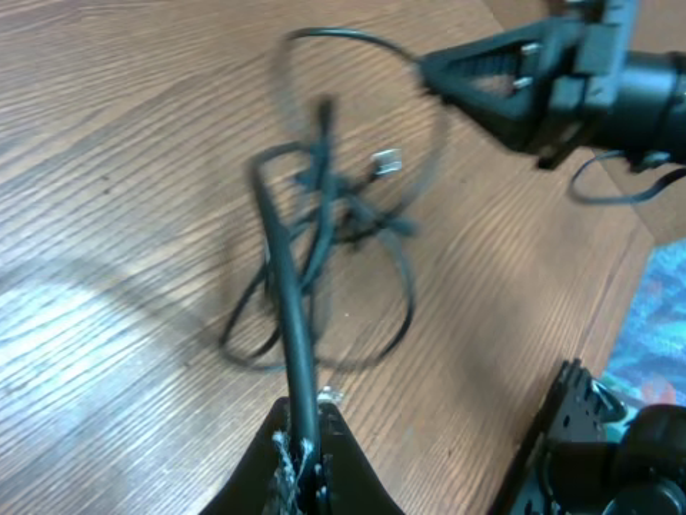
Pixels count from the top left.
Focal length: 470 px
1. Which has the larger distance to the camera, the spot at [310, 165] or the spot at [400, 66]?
The spot at [400, 66].
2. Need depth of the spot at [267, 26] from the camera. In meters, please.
About 0.497 m.
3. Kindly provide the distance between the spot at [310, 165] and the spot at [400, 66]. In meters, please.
About 0.234 m.
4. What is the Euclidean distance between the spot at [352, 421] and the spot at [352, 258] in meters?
About 0.150 m.
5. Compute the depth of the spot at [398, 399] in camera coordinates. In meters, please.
About 0.425 m.
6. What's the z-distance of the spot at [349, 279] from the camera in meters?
About 0.441 m.
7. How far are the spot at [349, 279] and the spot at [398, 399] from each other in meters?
About 0.118 m.
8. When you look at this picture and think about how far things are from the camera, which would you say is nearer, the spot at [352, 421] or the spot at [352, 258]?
The spot at [352, 421].
